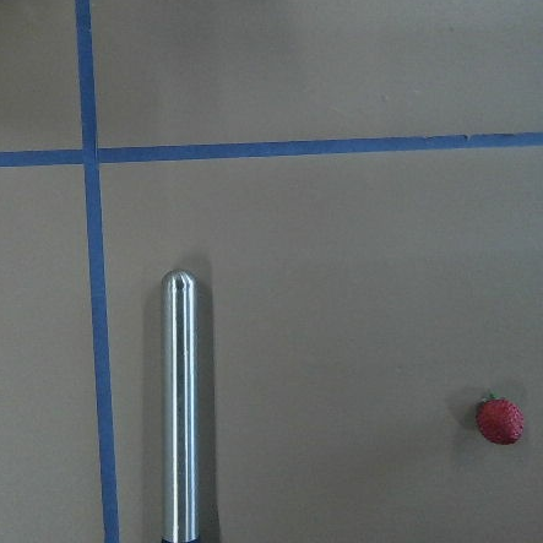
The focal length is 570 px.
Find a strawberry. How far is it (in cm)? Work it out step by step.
Pixel: (500, 419)
Opposite edges: (491, 441), (507, 400)
Size in pixels = √((507 − 491)² + (441 − 400)²) = 44 px
Actual size ≈ 3.0 cm
Depth = focal length × actual size / size in pixels = 570 × 3.0 / 44 = 38.9 cm
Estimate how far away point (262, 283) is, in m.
0.392
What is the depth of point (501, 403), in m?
0.391
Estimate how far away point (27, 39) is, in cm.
37.5
